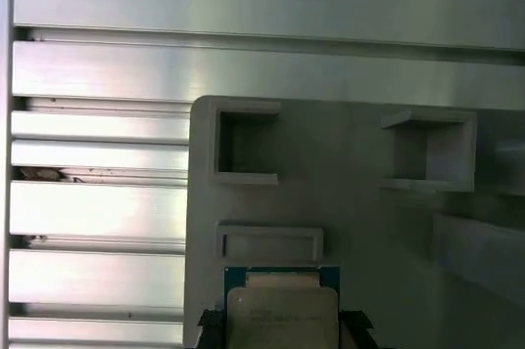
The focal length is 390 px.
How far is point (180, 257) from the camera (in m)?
0.223
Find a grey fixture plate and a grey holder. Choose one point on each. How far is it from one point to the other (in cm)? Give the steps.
Grey fixture plate: pixel (328, 150), depth ≈ 21.8 cm
Grey holder: pixel (434, 138), depth ≈ 21.0 cm
Offset across the image ≈ 5.7 cm
Depth offset = 21.8 − 21.0 = 0.8 cm
Total distance = √(offset across the image² + depth offset²) = √(5.7² + 0.8²) = 5.8 cm
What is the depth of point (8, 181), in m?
0.220
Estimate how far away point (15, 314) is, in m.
0.224
